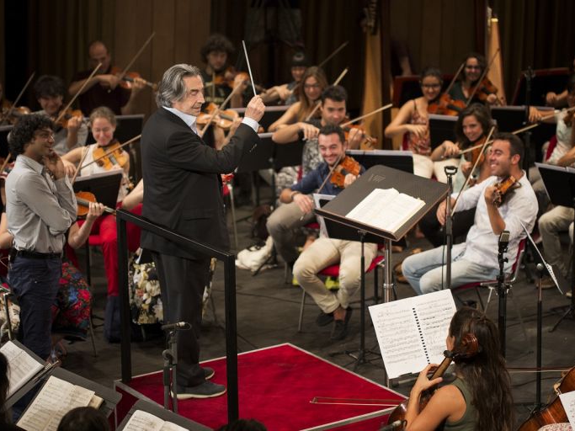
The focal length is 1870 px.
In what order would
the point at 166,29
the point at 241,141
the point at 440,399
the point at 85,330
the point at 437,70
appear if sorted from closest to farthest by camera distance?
the point at 440,399
the point at 241,141
the point at 85,330
the point at 437,70
the point at 166,29

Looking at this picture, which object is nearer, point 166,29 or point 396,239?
point 396,239

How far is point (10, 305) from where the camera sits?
9264 millimetres

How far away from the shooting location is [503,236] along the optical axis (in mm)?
7936

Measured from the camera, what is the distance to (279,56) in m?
19.2

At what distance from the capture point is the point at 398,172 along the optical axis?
8.44 meters

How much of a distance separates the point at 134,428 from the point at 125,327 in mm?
1578

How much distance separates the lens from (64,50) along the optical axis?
56.6 feet

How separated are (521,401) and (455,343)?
2449 mm

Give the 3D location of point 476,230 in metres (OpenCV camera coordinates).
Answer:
(1.01, 0.08, 10.02)

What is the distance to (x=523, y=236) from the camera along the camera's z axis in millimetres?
9815

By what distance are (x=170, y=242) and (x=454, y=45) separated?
13337mm

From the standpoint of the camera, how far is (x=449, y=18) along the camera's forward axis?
66.8ft

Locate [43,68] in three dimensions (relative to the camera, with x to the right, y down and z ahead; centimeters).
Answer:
(-224, -135, 1712)

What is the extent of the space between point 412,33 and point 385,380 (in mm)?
11775

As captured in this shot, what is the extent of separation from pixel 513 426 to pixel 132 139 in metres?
6.75

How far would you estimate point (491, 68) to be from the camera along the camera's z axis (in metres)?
17.2

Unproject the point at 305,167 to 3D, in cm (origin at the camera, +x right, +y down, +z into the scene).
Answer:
(12, -33, 1259)

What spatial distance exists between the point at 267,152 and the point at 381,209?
521 centimetres

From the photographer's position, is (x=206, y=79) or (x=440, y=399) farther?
(x=206, y=79)

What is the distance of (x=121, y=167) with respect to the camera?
12088 mm

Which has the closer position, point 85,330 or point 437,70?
point 85,330

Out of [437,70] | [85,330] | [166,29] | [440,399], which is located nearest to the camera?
[440,399]
